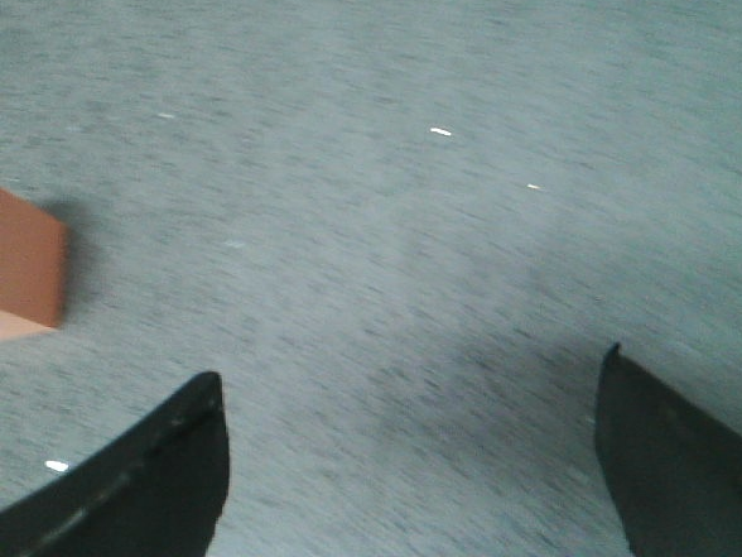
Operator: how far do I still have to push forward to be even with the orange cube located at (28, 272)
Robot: About 181 millimeters
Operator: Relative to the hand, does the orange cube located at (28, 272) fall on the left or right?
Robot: Left
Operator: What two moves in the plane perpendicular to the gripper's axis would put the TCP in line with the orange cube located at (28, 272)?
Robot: 185 millimeters left, 51 millimeters down
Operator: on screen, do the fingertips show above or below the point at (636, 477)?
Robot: Above
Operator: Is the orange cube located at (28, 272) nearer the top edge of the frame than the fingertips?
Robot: Yes
